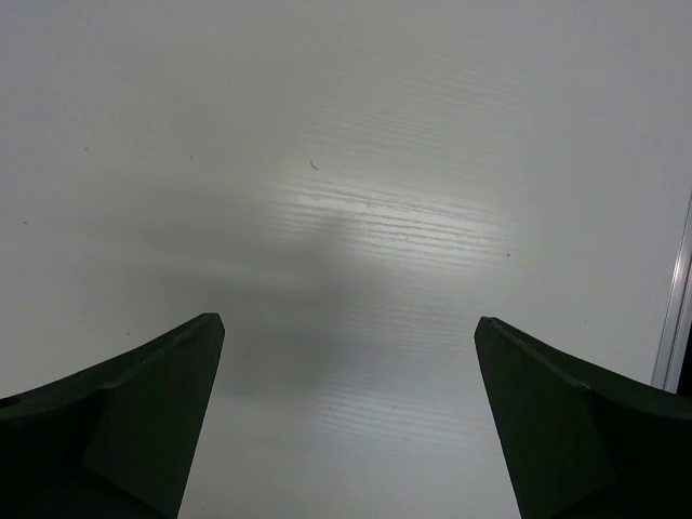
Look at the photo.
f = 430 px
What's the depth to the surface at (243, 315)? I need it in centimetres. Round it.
about 27 centimetres
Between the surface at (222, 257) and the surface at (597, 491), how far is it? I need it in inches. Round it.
about 9 inches
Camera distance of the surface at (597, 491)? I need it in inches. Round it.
about 3 inches
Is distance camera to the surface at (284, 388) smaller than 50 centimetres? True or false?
true
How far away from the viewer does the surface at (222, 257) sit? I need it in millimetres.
about 263 millimetres
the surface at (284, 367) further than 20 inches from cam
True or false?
false
